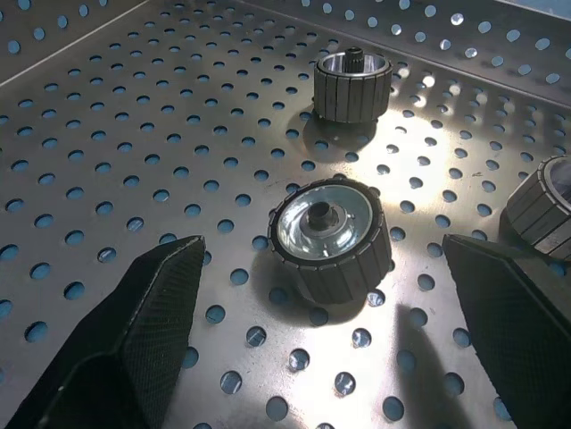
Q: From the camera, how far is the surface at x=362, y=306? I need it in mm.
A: 116 mm.
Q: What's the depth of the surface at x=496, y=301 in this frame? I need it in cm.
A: 8 cm.
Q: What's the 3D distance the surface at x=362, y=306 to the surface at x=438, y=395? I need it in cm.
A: 3 cm.
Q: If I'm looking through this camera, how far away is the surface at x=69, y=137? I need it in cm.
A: 15 cm.
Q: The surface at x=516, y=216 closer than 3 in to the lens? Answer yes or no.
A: No.
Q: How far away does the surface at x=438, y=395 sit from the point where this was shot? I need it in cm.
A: 10 cm.
